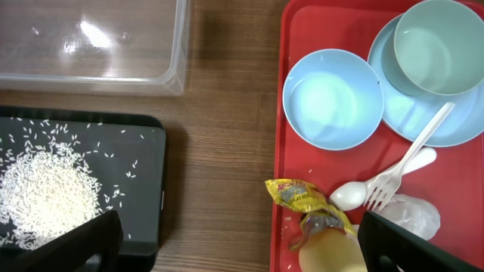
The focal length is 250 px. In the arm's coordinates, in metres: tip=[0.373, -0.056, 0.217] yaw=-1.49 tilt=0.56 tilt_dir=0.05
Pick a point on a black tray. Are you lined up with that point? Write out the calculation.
Black tray: at (131, 148)
Where the gripper would land: (238, 180)
Error right in the picture ≈ -0.138 m
Error up in the picture ≈ 0.040 m
Picture right, in the arm's axes = (cos(yaw), sin(yaw)) = (cos(-1.49), sin(-1.49)) = (0.081, -0.997)
Picture up, in the arm's axes = (-sin(yaw), cos(yaw)) = (0.997, 0.081)
Move = error right · picture right + error up · picture up = -0.138 · (0.081, -0.997) + 0.040 · (0.997, 0.081) = (0.029, 0.141) m
Goal = tip + move = (0.373, -0.056) + (0.029, 0.141) = (0.402, 0.085) m
Distance to move = √(0.029² + 0.141²) = 0.144 m
Lined up (within 0.02 m)? 0.144 ≥ 0.02, so no
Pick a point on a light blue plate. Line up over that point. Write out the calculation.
Light blue plate: at (411, 110)
Where the gripper would land: (238, 180)
Error right in the picture ≈ 0.231 m
Error up in the picture ≈ 0.095 m
Picture right, in the arm's axes = (cos(yaw), sin(yaw)) = (cos(-1.49), sin(-1.49)) = (0.081, -0.997)
Picture up, in the arm's axes = (-sin(yaw), cos(yaw)) = (0.997, 0.081)
Move = error right · picture right + error up · picture up = 0.231 · (0.081, -0.997) + 0.095 · (0.997, 0.081) = (0.113, -0.223) m
Goal = tip + move = (0.373, -0.056) + (0.113, -0.223) = (0.486, -0.279) m
Distance to move = √(0.113² + (-0.223)²) = 0.250 m
Lined up to begin with (within 0.02 m)? 0.250 ≥ 0.02, so no
